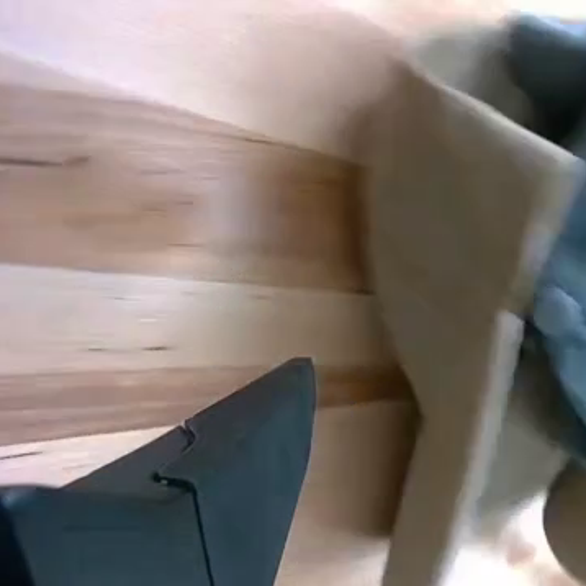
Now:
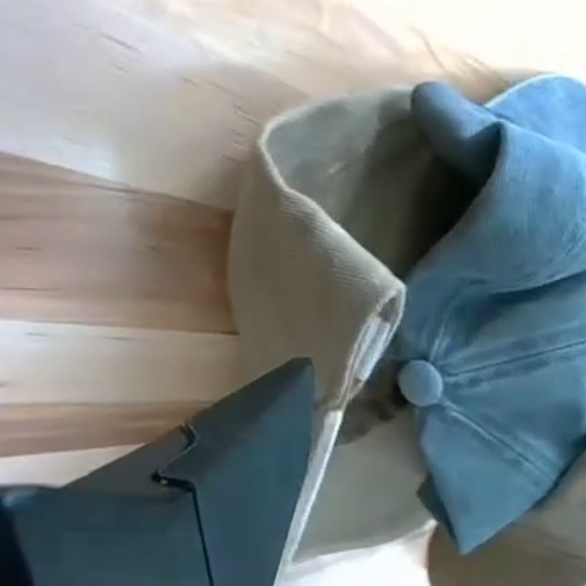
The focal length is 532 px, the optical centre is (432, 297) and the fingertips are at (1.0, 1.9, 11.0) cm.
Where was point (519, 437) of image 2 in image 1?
out of view
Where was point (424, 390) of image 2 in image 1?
[557, 318]
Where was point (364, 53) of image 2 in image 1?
[447, 0]
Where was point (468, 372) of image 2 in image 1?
out of view
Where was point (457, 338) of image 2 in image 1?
[582, 262]
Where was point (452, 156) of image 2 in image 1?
[558, 78]
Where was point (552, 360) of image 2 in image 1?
out of view
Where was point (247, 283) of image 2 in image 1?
[394, 217]
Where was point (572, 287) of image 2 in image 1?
out of view
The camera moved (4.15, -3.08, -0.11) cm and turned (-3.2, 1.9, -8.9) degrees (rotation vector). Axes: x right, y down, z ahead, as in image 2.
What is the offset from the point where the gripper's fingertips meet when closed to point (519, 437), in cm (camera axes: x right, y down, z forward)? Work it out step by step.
Match in image 1: out of view, so can't triangulate
Depth by eye ≈ 20.0 cm
Right of the camera = (x - centre x) · depth / focal length = (519 - 432) · 20.0 / 532 = 3.3 cm
Down from the camera = (y - centre y) · depth / focal length = (437 - 297) · 20.0 / 532 = 5.3 cm
Offset = (right, down, depth) - fingertips = (3.3, 5.3, 20.0) - (1.0, 1.9, 11.0) = (2.3, 3.4, 9.0) cm
Between the fingers? no
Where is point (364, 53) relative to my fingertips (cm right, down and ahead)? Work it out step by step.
Match in image 1: (447, 0)
Lens distortion: small
Corrected for the turn = (447, 0) rotated by (3.2, -1.9, 8.9) degrees = (479, -35)
Disparity in x = 479 - 364 = 115 px
Pixels from centre = 479 - 432 = 47 px
Depth = (focal length · move right - pixels from centre · move ahead) / disparity = (532 · 4.15 - 47 · (-0.11)) / 115 = (2207.8 - (-5.17)) / 115 = 2212.97 / 115 = 19.2 cm
Right of the camera = (x - centre x) · depth / focal length = (364 - 432) · 19.2 / 532 = -2.5 cm
Down from the camera = (y - centre y) · depth / focal length = (53 - 297) · 19.2 / 532 = -8.8 cm
Offset = (right, down, depth) - fingertips = (-2.5, -8.8, 19.2) - (1.0, 1.9, 11.0) = (-3.5, -10.7, 8.2) cm
Between the fingers? no
